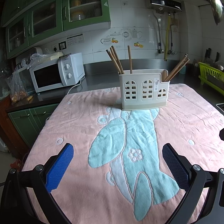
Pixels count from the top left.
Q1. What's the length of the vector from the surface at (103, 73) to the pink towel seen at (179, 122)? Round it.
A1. I'd say 0.95 m.

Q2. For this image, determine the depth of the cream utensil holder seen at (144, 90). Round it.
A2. The camera is 0.38 m from the cream utensil holder seen at (144, 90).

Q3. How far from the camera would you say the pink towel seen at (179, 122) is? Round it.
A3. About 0.33 m from the camera.

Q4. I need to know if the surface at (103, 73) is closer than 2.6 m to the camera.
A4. Yes

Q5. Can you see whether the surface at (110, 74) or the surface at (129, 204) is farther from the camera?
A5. That's the surface at (110, 74).

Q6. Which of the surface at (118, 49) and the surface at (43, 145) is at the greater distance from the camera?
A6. I think the surface at (118, 49).

